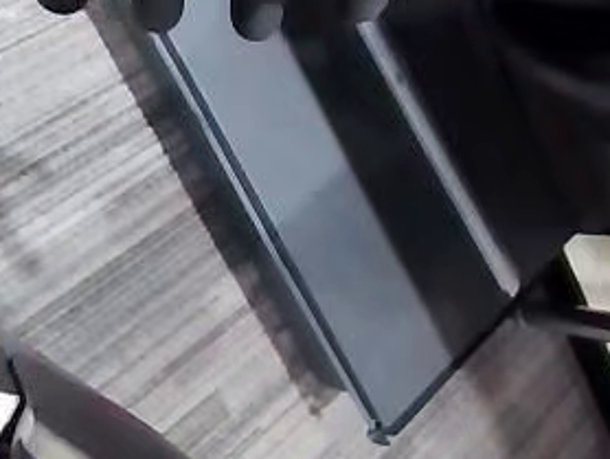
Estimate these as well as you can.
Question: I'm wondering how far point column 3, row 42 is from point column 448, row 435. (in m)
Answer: That's roughly 0.708 m.

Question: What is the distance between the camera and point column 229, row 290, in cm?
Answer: The depth is 73.1 cm.

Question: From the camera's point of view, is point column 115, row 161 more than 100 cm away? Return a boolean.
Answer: false

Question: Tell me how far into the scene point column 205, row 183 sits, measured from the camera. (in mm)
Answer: It's roughly 711 mm from the lens.

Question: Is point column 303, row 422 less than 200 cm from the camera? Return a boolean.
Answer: true

